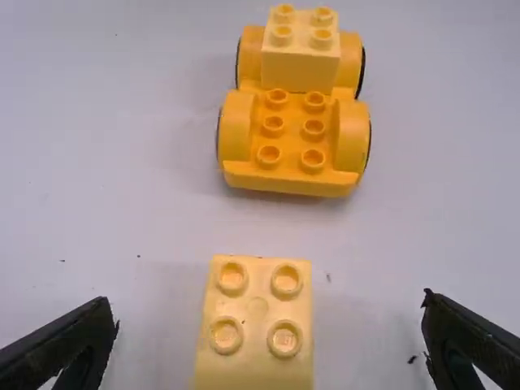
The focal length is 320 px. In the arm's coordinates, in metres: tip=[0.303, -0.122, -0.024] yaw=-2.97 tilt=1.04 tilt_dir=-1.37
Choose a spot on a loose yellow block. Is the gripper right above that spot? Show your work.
Loose yellow block: at (256, 366)
Where the gripper would land: (268, 313)
Offset right in the picture ≈ -0.004 m
Offset up in the picture ≈ -0.015 m
Picture right, in the arm's axes = (cos(yaw), sin(yaw)) = (cos(-2.97), sin(-2.97)) = (-0.985, -0.171)
Picture up, in the arm's axes = (-sin(yaw), cos(yaw)) = (0.171, -0.985)
Move = offset right × picture right + offset up × picture up = -0.004 × (-0.985, -0.171) + (-0.015) × (0.171, -0.985) = (0.001, 0.015) m
Goal = tip + move = (0.303, -0.122) + (0.001, 0.015) = (0.304, -0.107) m
Distance to move = √(0.001² + 0.015²) = 0.015 m
Lined up (within 0.02 m)? 0.015 < 0.02, so yes
